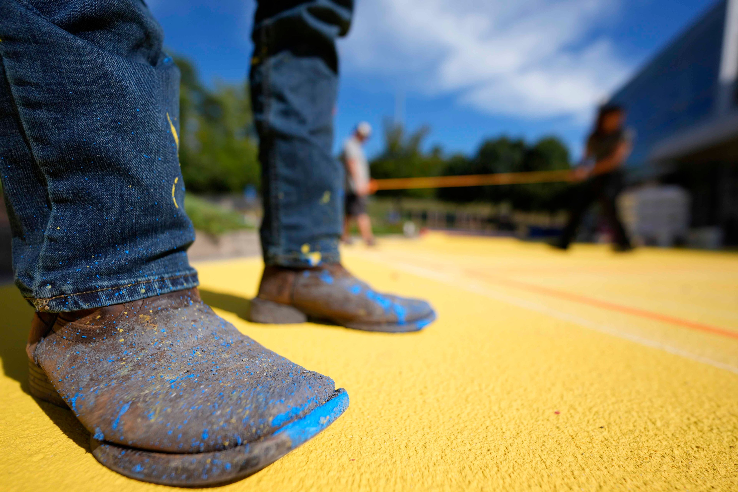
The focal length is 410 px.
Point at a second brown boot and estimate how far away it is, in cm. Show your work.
Location: (333, 300)
Edge pixels: (260, 290), (434, 315)
Size in pixels = √((434 - 260)² + (315 - 290)²) = 176 px
Actual size ≈ 29.7 cm
Depth = focal length × actual size / size in pixels = 410 × 29.7 / 176 = 69.2 cm
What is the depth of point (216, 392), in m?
0.35
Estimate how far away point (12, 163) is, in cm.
39.6
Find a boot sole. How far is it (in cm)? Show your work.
Location: (206, 460)
Edge pixels: (31, 392), (332, 422)
Size in pixels = √((332 - 31)² + (422 - 392)²) = 302 px
Actual size ≈ 24.0 cm
Depth = focal length × actual size / size in pixels = 410 × 24.0 / 302 = 32.6 cm
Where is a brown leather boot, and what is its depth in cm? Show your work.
Location: (177, 390)
Edge pixels: (29, 353), (325, 426)
Size in pixels = √((325 - 29)² + (426 - 353)²) = 305 px
Actual size ≈ 27.1 cm
Depth = focal length × actual size / size in pixels = 410 × 27.1 / 305 = 36.4 cm
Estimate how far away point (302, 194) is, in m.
0.70
